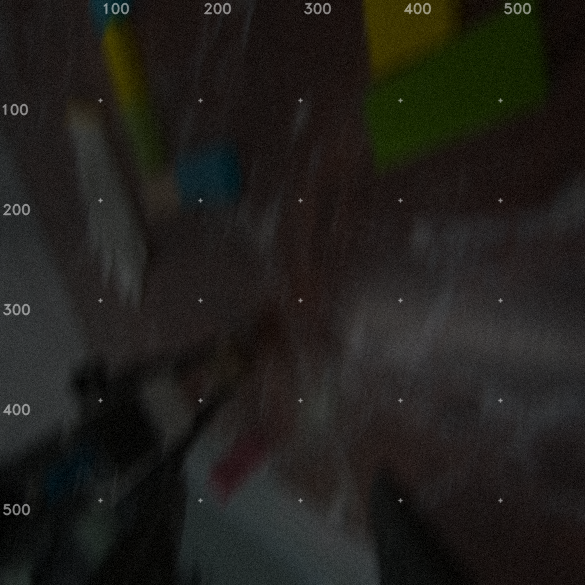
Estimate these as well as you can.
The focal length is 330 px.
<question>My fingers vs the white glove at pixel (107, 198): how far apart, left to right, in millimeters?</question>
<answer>left 195 millimetres</answer>
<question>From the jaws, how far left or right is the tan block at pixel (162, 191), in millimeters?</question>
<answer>left 99 millimetres</answer>
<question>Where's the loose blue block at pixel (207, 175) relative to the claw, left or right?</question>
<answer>left</answer>
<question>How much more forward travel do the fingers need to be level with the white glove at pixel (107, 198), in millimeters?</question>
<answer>about 315 millimetres</answer>
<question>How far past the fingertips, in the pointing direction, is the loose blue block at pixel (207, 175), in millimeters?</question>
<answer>about 178 millimetres</answer>
